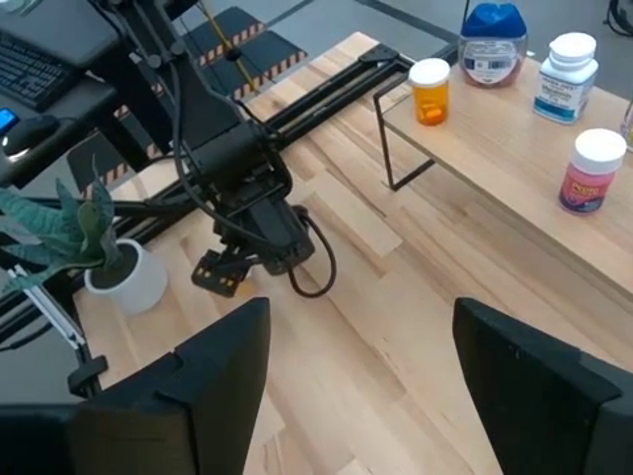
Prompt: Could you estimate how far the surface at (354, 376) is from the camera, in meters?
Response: ~0.526 meters

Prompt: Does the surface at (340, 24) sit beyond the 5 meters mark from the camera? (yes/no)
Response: no

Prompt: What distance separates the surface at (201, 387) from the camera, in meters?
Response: ~0.063 meters

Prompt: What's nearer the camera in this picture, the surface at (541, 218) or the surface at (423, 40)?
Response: the surface at (541, 218)

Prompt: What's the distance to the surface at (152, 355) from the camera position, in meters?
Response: ~0.621 meters

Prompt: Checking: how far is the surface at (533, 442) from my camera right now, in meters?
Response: ~0.072 meters

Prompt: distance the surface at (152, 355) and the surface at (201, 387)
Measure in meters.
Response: ~0.618 meters

